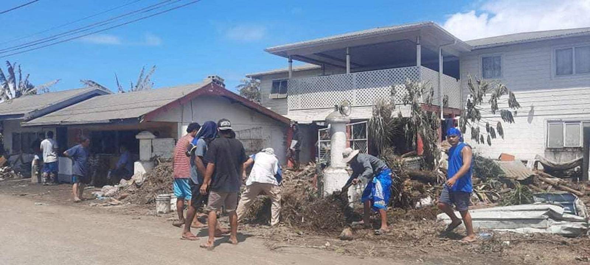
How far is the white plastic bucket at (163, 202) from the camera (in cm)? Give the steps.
Opposite edges: (163, 193), (163, 213)
Real size: about 39.5 cm
Size in the image = 213 - 193 = 20 px
Focal length: about 470 px
Depth = focal length * real size / size in the image = 470 * 39.5 / 20 = 928.2 cm
